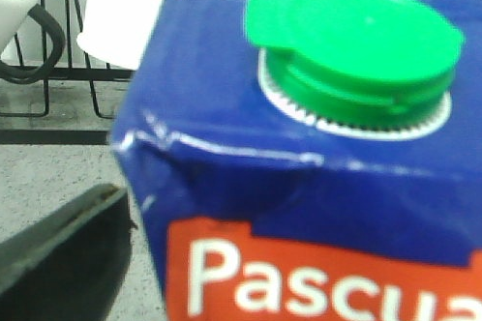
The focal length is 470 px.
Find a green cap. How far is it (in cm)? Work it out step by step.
Position in the image: (364, 56)
Endpoints: (246, 29), (452, 77)
Size in the image = sqrt((452 - 246)^2 + (77 - 29)^2) = 212 px
Physical size ≈ 2.8 cm
Distance from the camera = focal length * physical size / size in the image = 470 * 2.8 / 212 = 6.2 cm
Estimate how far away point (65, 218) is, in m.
0.080
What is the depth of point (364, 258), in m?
0.062
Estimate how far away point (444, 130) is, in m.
0.061
